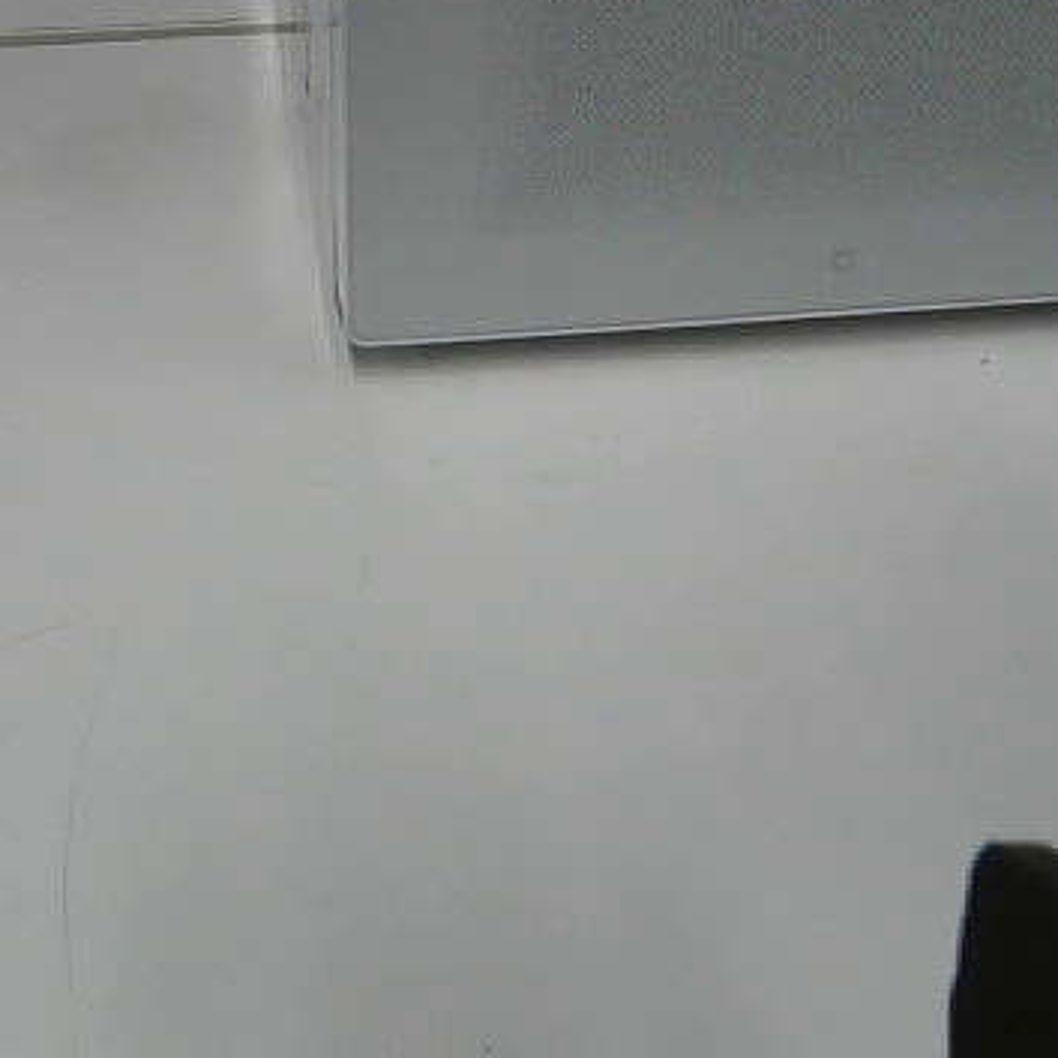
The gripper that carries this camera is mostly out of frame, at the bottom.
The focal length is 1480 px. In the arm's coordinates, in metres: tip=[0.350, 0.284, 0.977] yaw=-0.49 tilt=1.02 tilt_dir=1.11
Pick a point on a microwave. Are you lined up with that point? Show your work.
Microwave: pixel (828, 130)
Where the gripper would land if lowered vertically: below the picture
Error right in the picture: about 0.147 m
Error up in the picture: about 0.380 m
Picture right, in the arm's axes = (cos(yaw), sin(yaw)) = (cos(-0.49), sin(-0.49)) = (0.882, -0.471)
Picture up, in the arm's axes = (-sin(yaw), cos(yaw)) = (0.471, 0.882)
Move = error right * picture right + error up * picture up = 0.147 * (0.882, -0.471) + 0.380 * (0.471, 0.882) = (0.309, 0.266) m
Goal = tip + move = (0.350, 0.284) + (0.309, 0.266) = (0.659, 0.550) m
Distance to move = sqrt(0.309^2 + 0.266^2) = 0.408 m
Lined up (within 0.02 m)? 0.408 >= 0.02, so no
